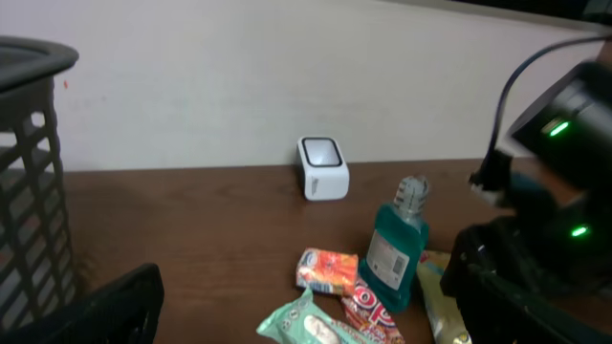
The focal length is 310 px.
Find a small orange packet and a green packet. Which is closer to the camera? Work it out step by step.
Small orange packet: pixel (326, 271), depth ≈ 38.0 cm
Green packet: pixel (298, 324), depth ≈ 32.8 cm
Comparison: 32.8 < 38.0
Closer: green packet
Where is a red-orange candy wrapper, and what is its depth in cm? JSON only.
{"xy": [368, 316], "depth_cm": 36.7}
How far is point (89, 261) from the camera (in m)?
0.410
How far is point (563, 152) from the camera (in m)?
0.194
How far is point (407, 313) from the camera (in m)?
0.399
